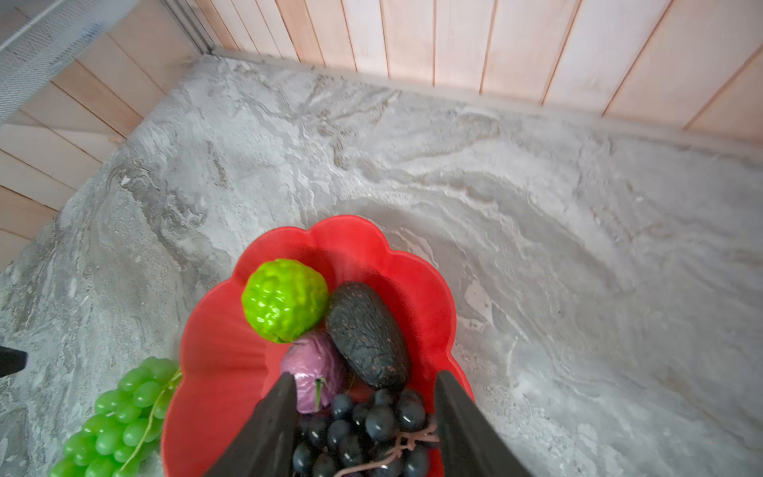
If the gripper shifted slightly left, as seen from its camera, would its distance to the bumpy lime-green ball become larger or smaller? smaller
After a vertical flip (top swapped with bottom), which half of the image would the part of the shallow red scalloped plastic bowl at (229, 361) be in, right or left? left
